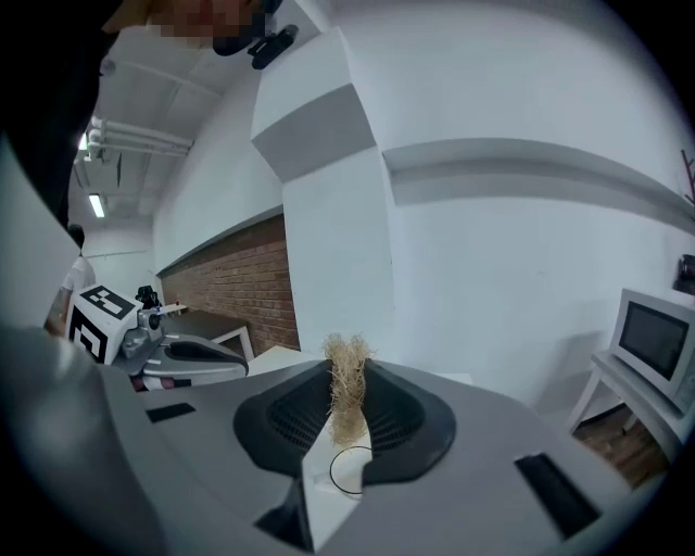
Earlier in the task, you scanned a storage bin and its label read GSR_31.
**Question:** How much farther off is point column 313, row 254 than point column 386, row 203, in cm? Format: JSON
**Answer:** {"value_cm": 12.8}

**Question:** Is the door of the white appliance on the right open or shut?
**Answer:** Shut

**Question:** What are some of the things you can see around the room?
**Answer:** Microwave, brick wall section, table, marker cube, ceiling light

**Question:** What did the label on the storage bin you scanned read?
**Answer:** GSR_31

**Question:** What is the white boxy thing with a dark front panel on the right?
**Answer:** A microwave

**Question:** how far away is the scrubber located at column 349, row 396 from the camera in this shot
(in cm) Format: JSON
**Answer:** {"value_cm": 9.4}

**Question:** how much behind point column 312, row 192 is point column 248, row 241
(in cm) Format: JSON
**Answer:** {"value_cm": 46.7}

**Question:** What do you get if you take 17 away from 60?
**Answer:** 43

